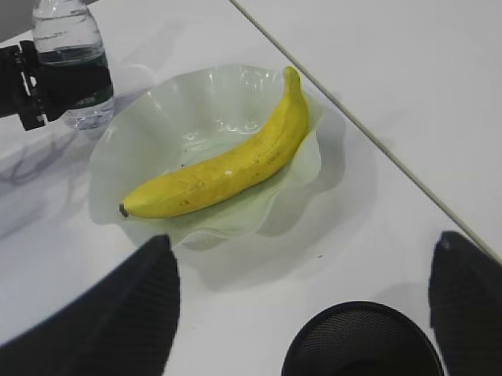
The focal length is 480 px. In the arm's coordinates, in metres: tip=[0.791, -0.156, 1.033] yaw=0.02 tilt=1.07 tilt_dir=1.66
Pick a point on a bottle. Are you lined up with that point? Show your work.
Bottle: pixel (68, 38)
Going straight down, the gripper lands: below the picture
Gap right in the picture ≈ -0.249 m
Gap up in the picture ≈ 0.326 m
Picture right, in the arm's axes = (cos(yaw), sin(yaw)) = (cos(0.02), sin(0.02)) = (1.000, 0.020)
Picture up, in the arm's axes = (-sin(yaw), cos(yaw)) = (-0.020, 1.000)
Move = gap right × picture right + gap up × picture up = -0.249 × (1.000, 0.020) + 0.326 × (-0.020, 1.000) = (-0.256, 0.321) m
New position = tip + move = (0.791, -0.156) + (-0.256, 0.321) = (0.535, 0.165) m
Length of the move = √((-0.256)² + 0.321²) = 0.411 m
Lined up (within 0.02 m)? 0.411 ≥ 0.02, so no
